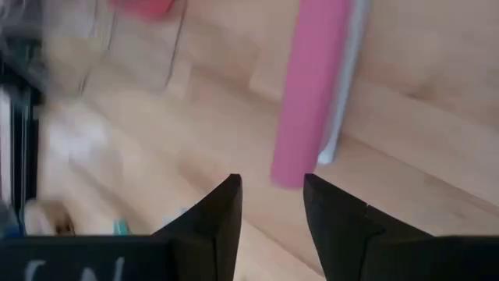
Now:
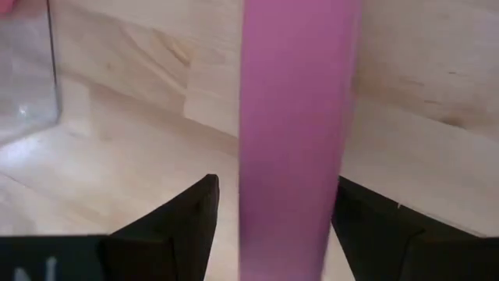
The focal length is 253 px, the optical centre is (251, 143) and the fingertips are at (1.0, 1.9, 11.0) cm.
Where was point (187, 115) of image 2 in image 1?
[251, 86]
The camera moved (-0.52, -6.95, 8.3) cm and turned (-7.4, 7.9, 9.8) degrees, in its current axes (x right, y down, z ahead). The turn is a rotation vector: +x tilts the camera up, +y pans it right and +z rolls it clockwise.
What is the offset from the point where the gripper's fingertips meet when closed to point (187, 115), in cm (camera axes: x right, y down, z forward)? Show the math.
Match in image 1: (251, 86)
Lens distortion: small
Corrected for the turn = (251, 86) rotated by (7.4, -7.9, -9.8) degrees = (202, 54)
Disparity in y = 54 - 115 = -61 px
Pixels from centre = 54 - 143 = -89 px
Depth = (focal length × move down - pixels from centre × move ahead) / disparity = (253 × (-6.95) - (-89) × 8.3) / (-61) = (-1758.35 - (-738.7)) / (-61) = -1019.65 / (-61) = 16.7 cm
Right of the camera = (x - centre x) × depth / focal length = (187 - 251) × 16.7 / 253 = -4.2 cm
Down from the camera = (y - centre y) × depth / focal length = (115 - 143) × 16.7 / 253 = -1.8 cm
From the fingertips = (right, down, depth) - fingertips = (-4.2, -1.8, 16.7) - (1.0, 1.9, 11.0) = (-5.2, -3.7, 5.7) cm
Would the fingertips close on that exact spot? no
